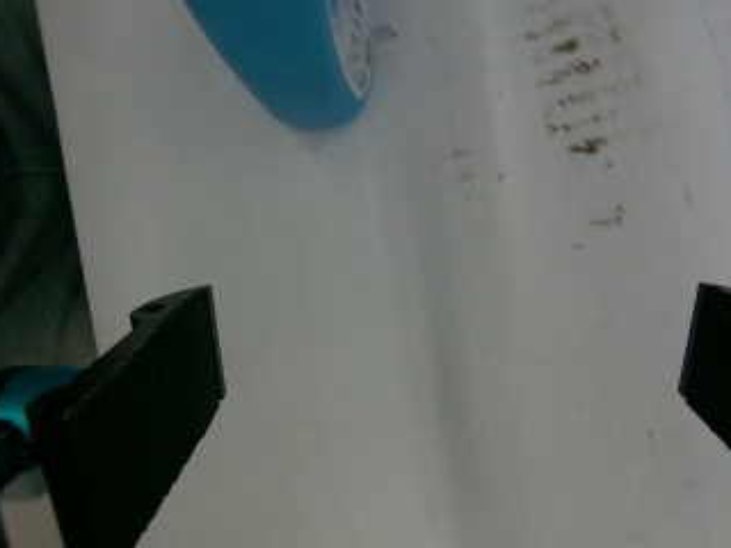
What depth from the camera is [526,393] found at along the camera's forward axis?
210 millimetres

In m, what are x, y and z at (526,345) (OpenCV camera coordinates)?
(0.070, 0.031, 0.210)

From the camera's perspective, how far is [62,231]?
0.340 meters

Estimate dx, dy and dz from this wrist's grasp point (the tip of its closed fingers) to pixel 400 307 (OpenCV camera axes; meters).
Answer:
(0.000, 0.008, 0.107)

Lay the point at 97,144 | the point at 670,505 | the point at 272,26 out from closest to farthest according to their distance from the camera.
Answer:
the point at 272,26 → the point at 670,505 → the point at 97,144

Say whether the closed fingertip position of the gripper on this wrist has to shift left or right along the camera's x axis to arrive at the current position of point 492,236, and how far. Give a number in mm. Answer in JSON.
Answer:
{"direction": "right", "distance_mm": 39}

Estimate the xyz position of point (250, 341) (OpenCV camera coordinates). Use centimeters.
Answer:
(-5.2, 3.0, 22.8)

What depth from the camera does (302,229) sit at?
226 millimetres

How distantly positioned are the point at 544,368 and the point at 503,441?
36mm

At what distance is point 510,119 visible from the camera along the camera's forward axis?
0.214m

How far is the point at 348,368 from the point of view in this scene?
0.726ft

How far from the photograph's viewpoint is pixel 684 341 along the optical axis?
20.1cm

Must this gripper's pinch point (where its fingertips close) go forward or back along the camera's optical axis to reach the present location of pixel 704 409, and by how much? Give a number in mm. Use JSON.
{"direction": "back", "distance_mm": 21}

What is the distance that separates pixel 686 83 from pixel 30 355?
14.59 inches

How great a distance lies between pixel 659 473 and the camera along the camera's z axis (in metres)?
0.201

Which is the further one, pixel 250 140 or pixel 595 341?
pixel 250 140

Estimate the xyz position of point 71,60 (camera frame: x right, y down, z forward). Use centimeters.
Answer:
(-14.0, -10.2, 24.5)

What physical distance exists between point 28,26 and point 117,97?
0.549 ft

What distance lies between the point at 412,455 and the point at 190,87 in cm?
19.6

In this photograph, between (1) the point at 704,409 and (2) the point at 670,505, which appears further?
(2) the point at 670,505

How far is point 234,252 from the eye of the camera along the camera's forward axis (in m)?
0.230

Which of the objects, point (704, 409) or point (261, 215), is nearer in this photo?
point (704, 409)

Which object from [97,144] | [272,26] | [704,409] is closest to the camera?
[704,409]

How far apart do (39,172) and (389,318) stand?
27.2 centimetres

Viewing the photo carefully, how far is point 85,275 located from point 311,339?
113 mm

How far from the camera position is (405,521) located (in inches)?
8.52

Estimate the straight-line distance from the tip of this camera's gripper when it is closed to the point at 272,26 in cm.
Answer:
9.3
